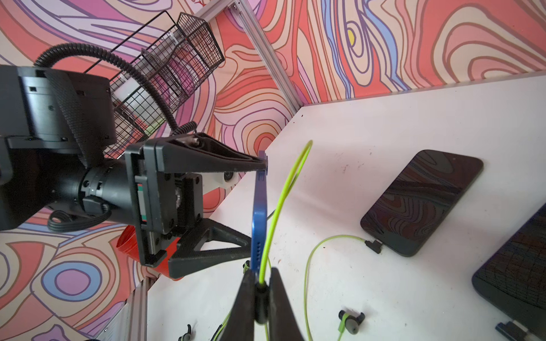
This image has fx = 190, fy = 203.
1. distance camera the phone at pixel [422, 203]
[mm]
About 247 millimetres.
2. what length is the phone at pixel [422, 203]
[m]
About 0.153 metres.
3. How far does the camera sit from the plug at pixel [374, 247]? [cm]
About 24.9 centimetres.
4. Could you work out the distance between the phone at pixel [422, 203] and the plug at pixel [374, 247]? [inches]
About 3.2 inches.
